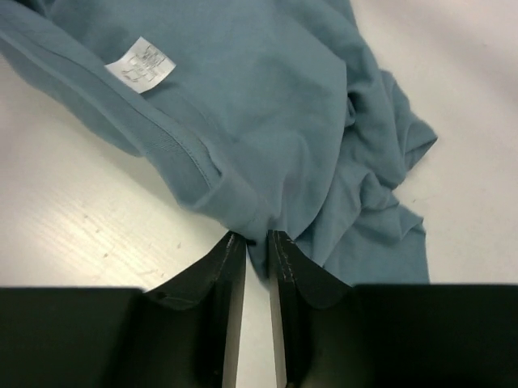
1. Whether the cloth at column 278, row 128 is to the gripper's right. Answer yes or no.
yes
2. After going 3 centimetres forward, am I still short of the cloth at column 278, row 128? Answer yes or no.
yes
